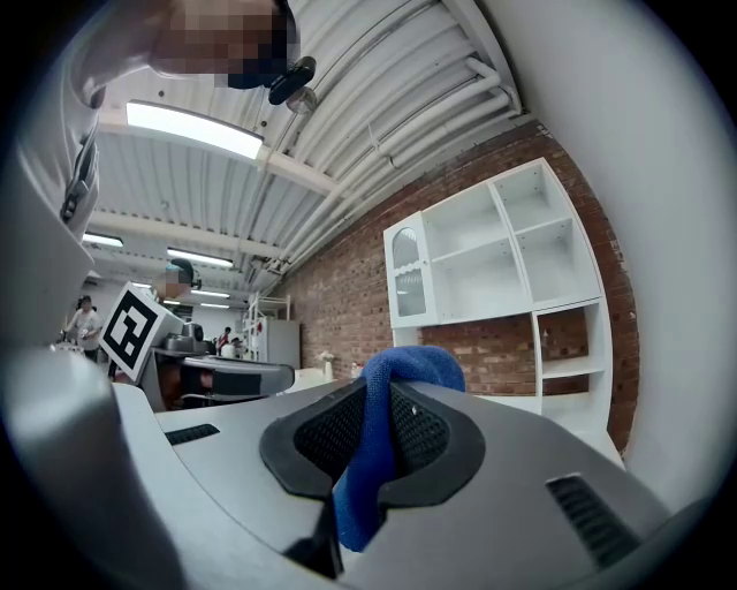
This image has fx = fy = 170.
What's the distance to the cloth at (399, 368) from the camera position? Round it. ~4 inches
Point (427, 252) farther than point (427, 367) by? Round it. ~30 inches
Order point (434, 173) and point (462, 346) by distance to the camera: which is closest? Point (462, 346)
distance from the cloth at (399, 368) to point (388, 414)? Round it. ~1 inch
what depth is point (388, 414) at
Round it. ~4 inches
